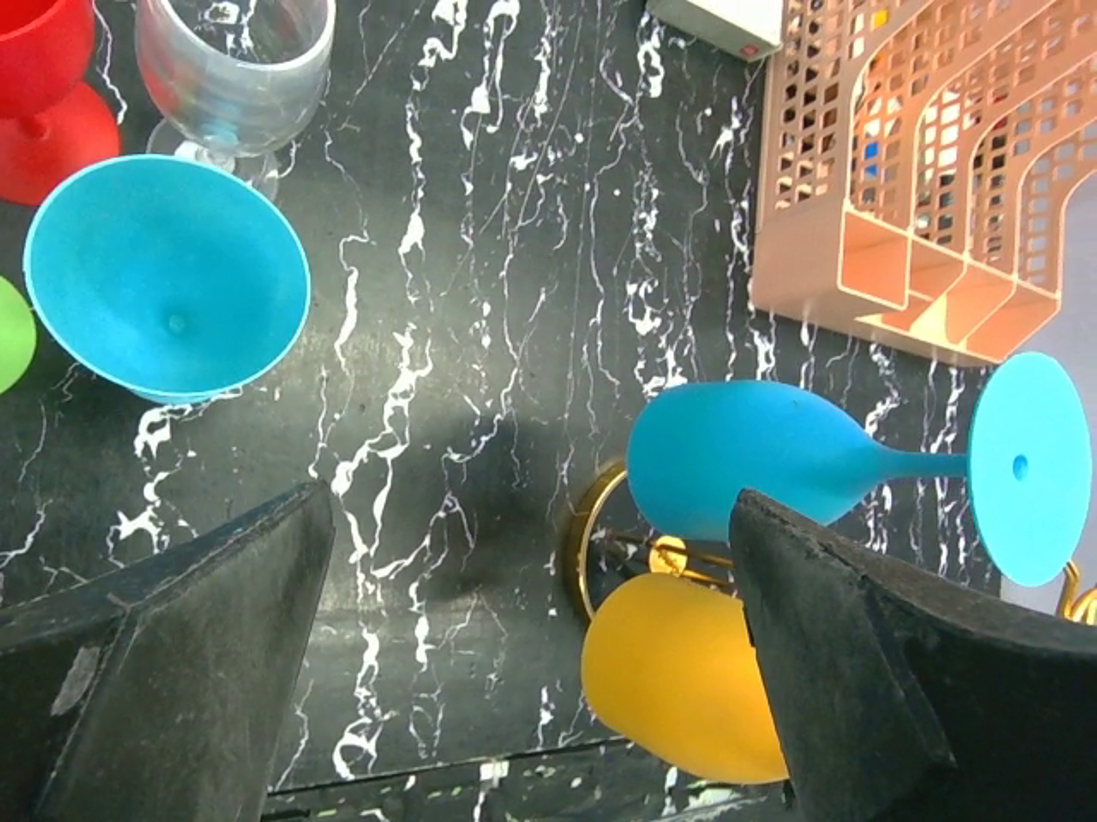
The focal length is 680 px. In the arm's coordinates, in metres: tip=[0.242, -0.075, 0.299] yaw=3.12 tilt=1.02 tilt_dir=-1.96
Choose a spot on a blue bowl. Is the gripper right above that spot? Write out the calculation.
Blue bowl: at (165, 269)
Where the gripper would land: (292, 465)
Offset right in the image: about -0.071 m
Offset up in the image: about 0.087 m
Image right, in the arm's axes = (cos(yaw), sin(yaw)) = (cos(3.12), sin(3.12)) = (-1.000, 0.022)
Image up, in the arm's axes = (-sin(yaw), cos(yaw)) = (-0.022, -1.000)
Move = offset right * image right + offset up * image up = -0.071 * (-1.000, 0.022) + 0.087 * (-0.022, -1.000) = (0.069, -0.089) m
Goal = tip + move = (0.242, -0.075) + (0.069, -0.089) = (0.311, -0.164) m
Distance to move = sqrt(0.069^2 + (-0.089)^2) = 0.113 m
Lined up (within 0.02 m)? 0.113 >= 0.02, so no
